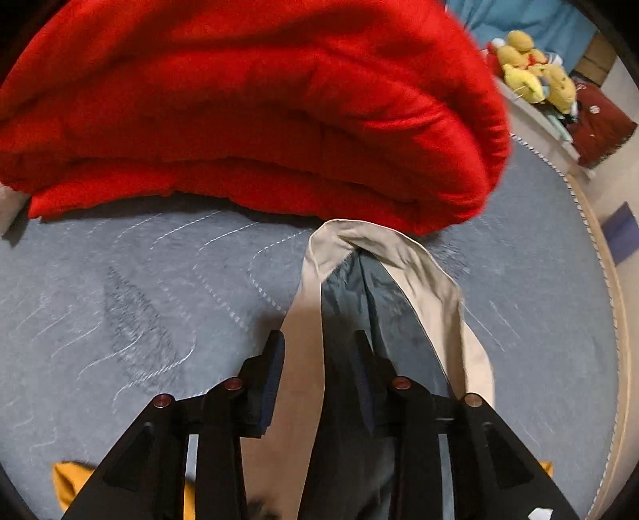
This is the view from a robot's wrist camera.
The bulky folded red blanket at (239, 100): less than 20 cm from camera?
yes
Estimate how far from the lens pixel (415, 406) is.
approx. 6.5 cm
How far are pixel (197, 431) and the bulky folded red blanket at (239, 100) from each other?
approx. 14.3 cm
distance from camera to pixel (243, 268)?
approx. 20.3 cm
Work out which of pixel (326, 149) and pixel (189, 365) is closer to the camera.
pixel (326, 149)
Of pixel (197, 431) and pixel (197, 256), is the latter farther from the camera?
yes
